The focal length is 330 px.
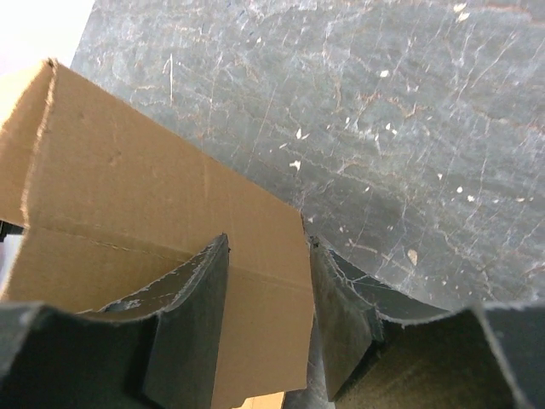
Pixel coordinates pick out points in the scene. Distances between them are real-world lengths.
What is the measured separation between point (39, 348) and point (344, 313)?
60 mm

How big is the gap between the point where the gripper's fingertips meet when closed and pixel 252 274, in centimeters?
3.2

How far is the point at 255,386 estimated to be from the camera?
0.590 ft

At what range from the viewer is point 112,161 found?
0.125m

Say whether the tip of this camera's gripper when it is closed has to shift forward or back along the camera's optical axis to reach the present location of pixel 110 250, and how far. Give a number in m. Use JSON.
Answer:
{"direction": "back", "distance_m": 0.037}

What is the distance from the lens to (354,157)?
0.231 metres

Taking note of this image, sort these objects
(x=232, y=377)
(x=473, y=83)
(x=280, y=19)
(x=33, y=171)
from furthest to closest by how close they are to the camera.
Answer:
(x=280, y=19) → (x=473, y=83) → (x=232, y=377) → (x=33, y=171)

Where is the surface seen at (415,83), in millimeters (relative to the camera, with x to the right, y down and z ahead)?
(91, -78, 210)

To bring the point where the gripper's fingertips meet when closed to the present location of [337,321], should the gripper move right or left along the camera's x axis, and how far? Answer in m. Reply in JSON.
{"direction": "right", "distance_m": 0.018}

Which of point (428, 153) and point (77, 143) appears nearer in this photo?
point (77, 143)

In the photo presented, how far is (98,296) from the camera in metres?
0.106

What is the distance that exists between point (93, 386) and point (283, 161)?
0.241 m

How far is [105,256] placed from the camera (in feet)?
0.361

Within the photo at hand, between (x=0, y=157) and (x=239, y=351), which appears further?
(x=239, y=351)

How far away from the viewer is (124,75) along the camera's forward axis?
486 millimetres

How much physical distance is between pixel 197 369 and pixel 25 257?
0.057 meters

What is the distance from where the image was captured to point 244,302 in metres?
0.169

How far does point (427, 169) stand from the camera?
19.9cm

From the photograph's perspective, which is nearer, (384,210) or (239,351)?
(239,351)

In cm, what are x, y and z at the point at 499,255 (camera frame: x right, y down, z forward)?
(11.8, 2.6, 17.1)

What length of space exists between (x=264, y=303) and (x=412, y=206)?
0.106 metres

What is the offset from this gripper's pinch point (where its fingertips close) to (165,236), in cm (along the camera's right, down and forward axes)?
(-4.1, -0.5, -1.7)

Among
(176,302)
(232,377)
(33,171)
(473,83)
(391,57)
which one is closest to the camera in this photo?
(176,302)

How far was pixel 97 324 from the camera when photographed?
0.041 metres

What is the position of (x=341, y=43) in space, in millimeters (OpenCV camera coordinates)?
(52, -122, 248)

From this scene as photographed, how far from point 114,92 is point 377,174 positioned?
445mm

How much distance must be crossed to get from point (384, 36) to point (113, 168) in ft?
0.653
